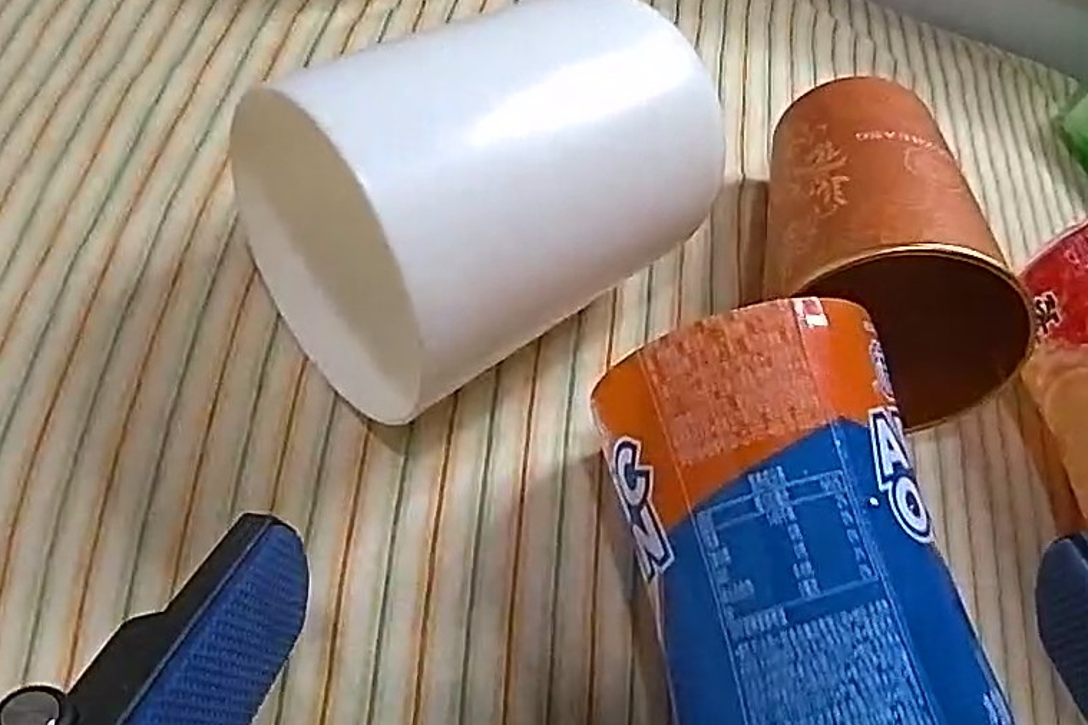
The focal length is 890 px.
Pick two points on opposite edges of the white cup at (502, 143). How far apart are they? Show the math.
Actual size ≈ 11.2 cm
Edges: (269, 295), (678, 29)
Size in the image = √((678 - 269)² + (295 - 29)²) = 488 px
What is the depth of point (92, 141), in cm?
19.8
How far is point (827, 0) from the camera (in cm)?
37.0
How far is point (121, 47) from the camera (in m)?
0.22
